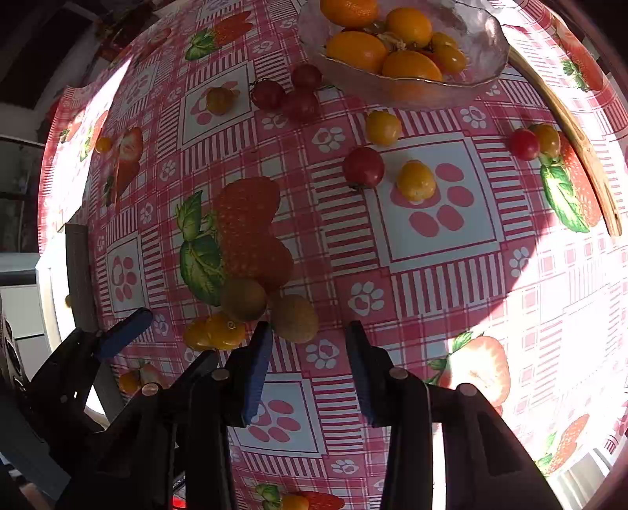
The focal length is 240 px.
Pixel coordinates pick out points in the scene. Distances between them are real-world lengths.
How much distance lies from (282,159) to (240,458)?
22.6 cm

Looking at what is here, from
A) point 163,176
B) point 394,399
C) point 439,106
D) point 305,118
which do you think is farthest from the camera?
point 163,176

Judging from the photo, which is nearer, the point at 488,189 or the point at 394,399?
the point at 394,399

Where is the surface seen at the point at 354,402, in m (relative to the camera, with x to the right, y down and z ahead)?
(0.027, 0.079, 0.125)

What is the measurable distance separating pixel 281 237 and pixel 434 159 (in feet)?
0.32

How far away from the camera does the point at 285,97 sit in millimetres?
116

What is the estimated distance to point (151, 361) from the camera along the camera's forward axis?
0.17 metres

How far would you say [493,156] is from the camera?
0.10m

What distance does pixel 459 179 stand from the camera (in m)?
0.11

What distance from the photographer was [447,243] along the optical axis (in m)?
0.11

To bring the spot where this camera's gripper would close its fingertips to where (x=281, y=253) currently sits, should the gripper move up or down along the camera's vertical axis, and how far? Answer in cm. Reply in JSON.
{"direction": "up", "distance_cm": 4.5}

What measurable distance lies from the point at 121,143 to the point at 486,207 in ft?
1.10

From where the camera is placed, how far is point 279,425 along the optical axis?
13.7 cm

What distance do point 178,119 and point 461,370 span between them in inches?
10.94

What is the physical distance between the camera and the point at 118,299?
0.18 meters

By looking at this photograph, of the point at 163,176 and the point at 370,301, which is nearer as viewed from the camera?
the point at 370,301

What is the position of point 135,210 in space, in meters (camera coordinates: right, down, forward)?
(-0.153, -0.051, 0.170)

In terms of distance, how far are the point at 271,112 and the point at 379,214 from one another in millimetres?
99

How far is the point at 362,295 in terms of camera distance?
0.404 feet

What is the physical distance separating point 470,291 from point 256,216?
128 mm

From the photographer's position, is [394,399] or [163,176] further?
[163,176]

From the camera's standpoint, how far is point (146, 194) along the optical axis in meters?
0.17

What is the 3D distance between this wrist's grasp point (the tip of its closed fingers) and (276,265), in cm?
4.3

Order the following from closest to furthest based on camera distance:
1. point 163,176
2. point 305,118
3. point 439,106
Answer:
1. point 439,106
2. point 305,118
3. point 163,176

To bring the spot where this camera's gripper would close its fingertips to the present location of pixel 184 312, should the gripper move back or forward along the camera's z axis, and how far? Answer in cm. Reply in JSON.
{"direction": "forward", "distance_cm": 2.5}

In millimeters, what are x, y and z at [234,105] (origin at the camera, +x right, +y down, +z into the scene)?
(-54, -120, 143)

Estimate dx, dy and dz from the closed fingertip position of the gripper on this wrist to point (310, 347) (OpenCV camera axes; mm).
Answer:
(0, 8, 2)
